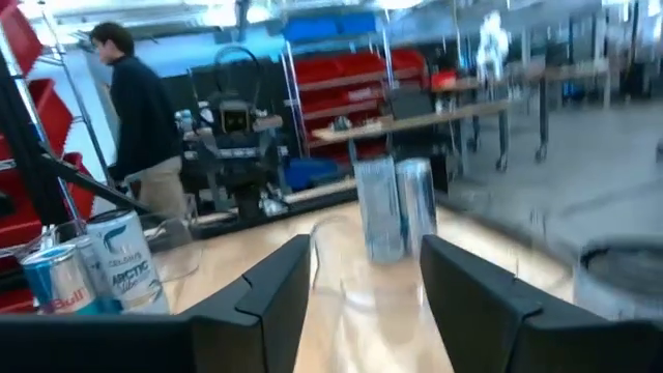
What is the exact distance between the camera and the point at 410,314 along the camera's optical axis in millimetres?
385

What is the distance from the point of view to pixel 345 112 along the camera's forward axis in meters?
3.43

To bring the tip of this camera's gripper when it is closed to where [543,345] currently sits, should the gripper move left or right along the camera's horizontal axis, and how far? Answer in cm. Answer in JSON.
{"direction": "right", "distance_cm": 2.3}

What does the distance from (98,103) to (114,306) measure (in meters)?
3.89

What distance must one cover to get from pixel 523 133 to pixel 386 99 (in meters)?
2.22

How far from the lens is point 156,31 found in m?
3.89

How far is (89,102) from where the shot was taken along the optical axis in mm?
3462

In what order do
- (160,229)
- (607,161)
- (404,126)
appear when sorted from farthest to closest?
(607,161), (404,126), (160,229)

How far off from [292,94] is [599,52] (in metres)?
3.40

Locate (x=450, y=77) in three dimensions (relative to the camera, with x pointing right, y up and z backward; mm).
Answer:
(1288, 1225, -3663)

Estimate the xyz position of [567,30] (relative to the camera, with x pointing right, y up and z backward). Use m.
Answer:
(2.587, 1.746, -3.655)

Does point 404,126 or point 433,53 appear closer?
point 404,126

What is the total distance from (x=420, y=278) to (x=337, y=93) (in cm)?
312.3

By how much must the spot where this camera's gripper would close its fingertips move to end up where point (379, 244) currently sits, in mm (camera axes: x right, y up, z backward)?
(58, -62, -380)

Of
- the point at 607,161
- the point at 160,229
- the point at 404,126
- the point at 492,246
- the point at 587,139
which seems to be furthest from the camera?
the point at 587,139

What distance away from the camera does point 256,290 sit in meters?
0.07

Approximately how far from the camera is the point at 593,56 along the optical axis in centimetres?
367.2

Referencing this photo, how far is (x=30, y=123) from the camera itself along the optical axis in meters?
0.59

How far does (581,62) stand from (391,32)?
7.088 ft

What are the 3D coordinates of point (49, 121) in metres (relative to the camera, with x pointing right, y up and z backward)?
(-1.428, 0.337, -1.666)

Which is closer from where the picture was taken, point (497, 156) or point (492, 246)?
point (492, 246)

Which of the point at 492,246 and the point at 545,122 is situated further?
the point at 545,122

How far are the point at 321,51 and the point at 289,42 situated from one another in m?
0.33

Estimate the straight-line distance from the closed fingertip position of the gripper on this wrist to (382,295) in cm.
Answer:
34.5

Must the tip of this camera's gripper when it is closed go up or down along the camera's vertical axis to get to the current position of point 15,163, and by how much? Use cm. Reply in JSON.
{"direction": "up", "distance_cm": 6.4}

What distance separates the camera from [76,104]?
282.6 cm

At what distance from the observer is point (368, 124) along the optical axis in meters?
3.15
